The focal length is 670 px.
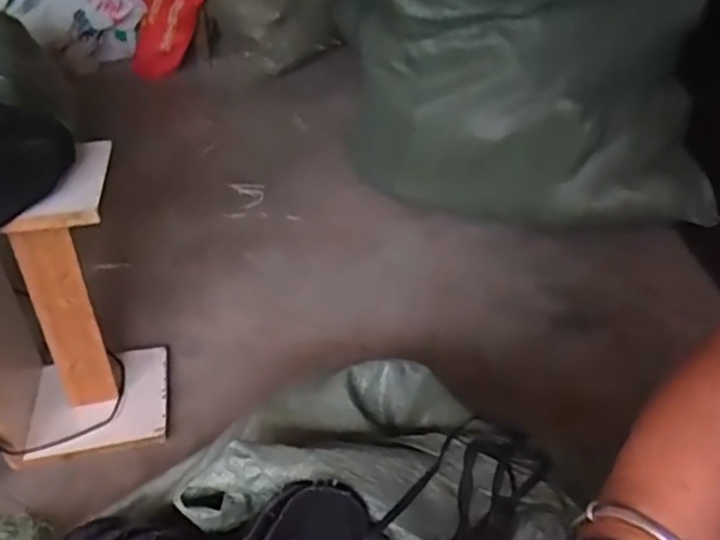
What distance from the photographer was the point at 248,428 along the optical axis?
2.738 ft

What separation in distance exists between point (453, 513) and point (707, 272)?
1018 mm

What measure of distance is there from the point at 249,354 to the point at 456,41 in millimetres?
811

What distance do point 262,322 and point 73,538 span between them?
0.61m

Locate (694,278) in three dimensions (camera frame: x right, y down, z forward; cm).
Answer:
(71.3, 1.9, 138.1)

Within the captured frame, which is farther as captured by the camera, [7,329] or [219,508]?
[7,329]

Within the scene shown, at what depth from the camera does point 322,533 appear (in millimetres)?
659

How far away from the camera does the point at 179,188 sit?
1.77 m

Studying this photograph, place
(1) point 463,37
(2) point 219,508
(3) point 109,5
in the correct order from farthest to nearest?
(3) point 109,5
(1) point 463,37
(2) point 219,508

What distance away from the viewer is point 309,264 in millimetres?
1437

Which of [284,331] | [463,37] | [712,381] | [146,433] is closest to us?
[712,381]

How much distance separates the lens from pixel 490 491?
26.31 inches

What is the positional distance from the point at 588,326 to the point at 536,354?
12.2 cm

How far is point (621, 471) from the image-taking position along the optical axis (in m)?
0.31

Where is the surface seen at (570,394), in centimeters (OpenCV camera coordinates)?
(43.9, 25.8, 136.4)

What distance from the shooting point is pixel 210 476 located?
0.70 metres

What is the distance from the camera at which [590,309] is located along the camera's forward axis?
1.37 metres

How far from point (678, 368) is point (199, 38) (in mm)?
2096

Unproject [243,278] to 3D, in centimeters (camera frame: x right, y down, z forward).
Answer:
(-24.0, 1.8, 139.2)

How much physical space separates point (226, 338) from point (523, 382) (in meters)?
0.61

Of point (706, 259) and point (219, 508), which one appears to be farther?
point (706, 259)

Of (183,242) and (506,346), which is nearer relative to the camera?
(506,346)

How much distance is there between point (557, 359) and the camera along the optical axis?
1.37m
